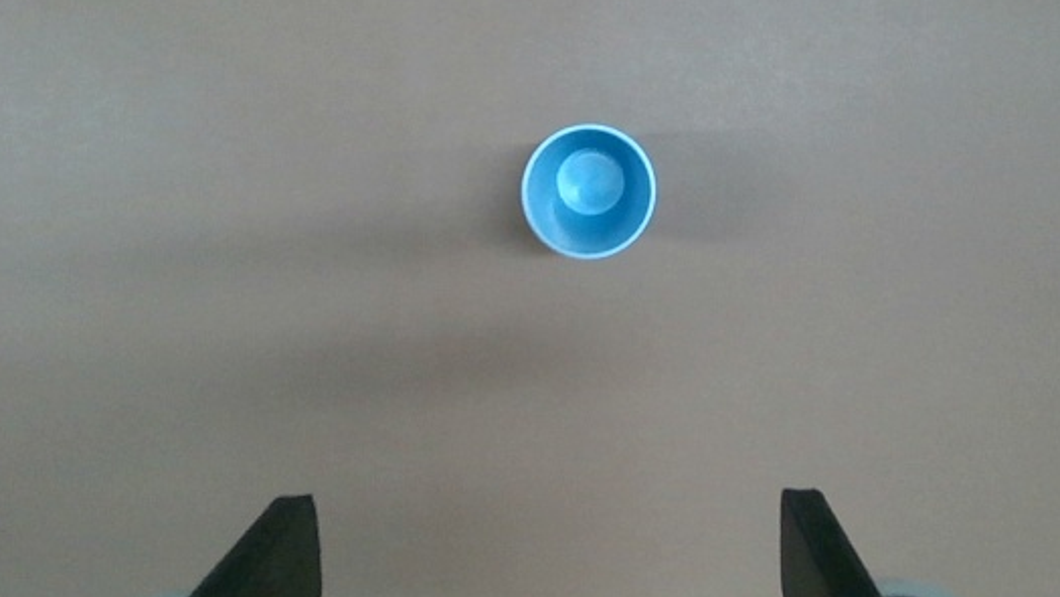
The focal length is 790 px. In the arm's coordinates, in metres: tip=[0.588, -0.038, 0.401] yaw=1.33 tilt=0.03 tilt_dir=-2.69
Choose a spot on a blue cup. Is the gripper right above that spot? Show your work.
Blue cup: pixel (589, 177)
Where the gripper would land: (593, 252)
Offset right in the image ≈ -0.002 m
Offset up in the image ≈ 0.054 m
Image right, in the arm's axes = (cos(yaw), sin(yaw)) = (cos(1.33), sin(1.33)) = (0.238, 0.971)
Image up, in the arm's axes = (-sin(yaw), cos(yaw)) = (-0.971, 0.238)
Move = offset right * image right + offset up * image up = -0.002 * (0.238, 0.971) + 0.054 * (-0.971, 0.238) = (-0.053, 0.011) m
Goal = tip + move = (0.588, -0.038) + (-0.053, 0.011) = (0.535, -0.027) m
Length of the move = sqrt((-0.053)^2 + 0.011^2) = 0.054 m
Lined up (within 0.02 m)? 0.054 >= 0.02, so no
